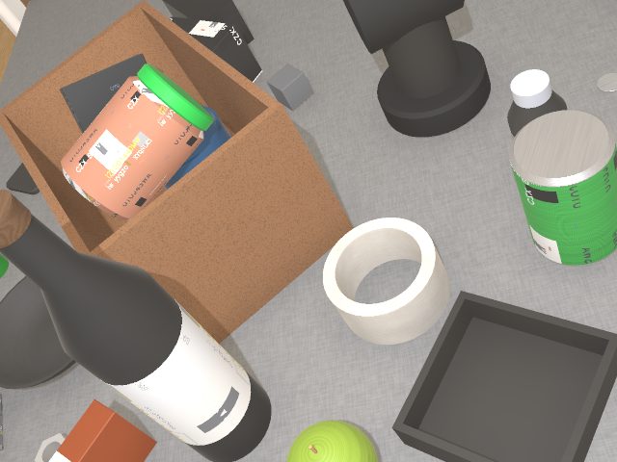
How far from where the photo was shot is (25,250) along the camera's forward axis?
429 millimetres

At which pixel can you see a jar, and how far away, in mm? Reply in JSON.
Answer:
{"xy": [136, 143], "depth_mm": 641}

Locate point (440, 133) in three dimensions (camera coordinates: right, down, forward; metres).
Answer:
(0.131, -0.098, 0.734)

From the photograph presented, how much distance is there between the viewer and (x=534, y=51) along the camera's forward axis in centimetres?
75.9

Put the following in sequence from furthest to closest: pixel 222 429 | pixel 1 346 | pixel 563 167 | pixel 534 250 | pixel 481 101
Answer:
pixel 1 346, pixel 481 101, pixel 534 250, pixel 222 429, pixel 563 167

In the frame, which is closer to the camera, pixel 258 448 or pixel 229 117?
pixel 258 448

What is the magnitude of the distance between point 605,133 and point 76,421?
533 millimetres

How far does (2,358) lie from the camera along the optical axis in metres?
0.772

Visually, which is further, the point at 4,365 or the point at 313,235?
the point at 4,365

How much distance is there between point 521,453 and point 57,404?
1.473 ft

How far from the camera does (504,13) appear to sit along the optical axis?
81.3 cm

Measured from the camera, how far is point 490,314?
0.579 metres

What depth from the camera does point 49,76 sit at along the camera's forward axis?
775 millimetres

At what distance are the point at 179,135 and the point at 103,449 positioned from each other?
0.899 ft

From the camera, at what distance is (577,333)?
53.0 centimetres

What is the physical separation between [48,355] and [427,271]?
0.419 m

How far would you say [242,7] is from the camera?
1.043 metres

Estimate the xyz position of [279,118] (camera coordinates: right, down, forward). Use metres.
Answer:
(-0.024, -0.091, 0.595)
